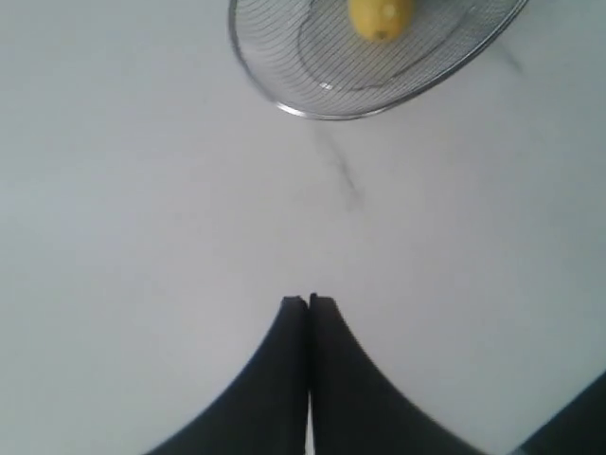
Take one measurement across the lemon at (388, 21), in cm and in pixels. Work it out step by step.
Real span ≈ 5.2 cm
Opposite edges: (350, 21), (411, 21)
Span in the image = 411 − 350 = 61 px
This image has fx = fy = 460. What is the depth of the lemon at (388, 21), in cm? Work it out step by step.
Distance = focal length × real span / span in the image = 460 × 5.2 / 61 = 39.2 cm
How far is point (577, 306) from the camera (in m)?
0.372
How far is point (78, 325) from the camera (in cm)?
45.6
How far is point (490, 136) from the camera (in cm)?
41.2
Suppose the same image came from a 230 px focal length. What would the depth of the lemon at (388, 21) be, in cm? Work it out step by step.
Distance = focal length × real span / span in the image = 230 × 5.2 / 61 = 19.6 cm
